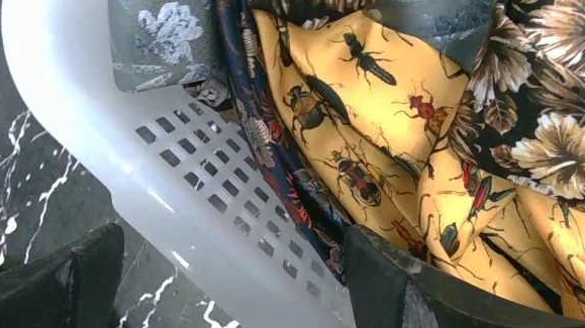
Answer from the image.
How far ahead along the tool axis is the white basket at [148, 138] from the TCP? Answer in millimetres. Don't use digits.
Fourteen millimetres.

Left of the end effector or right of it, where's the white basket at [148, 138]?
Left.

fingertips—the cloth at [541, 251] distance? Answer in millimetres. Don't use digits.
Ninety-seven millimetres.

